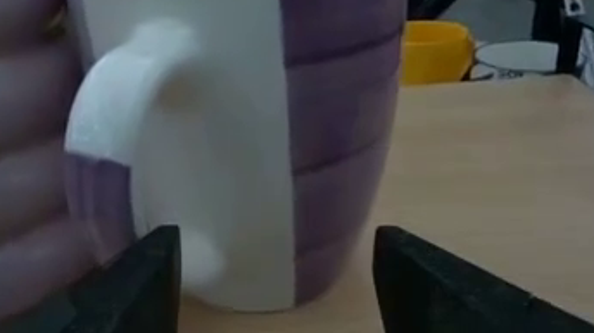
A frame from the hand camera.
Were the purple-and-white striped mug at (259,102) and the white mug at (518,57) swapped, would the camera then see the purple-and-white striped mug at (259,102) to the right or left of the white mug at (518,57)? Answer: Right.
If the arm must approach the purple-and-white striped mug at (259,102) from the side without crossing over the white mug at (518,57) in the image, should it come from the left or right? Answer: Left.
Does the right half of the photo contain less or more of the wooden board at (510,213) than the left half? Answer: More.
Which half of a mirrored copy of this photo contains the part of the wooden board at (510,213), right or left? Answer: Left.
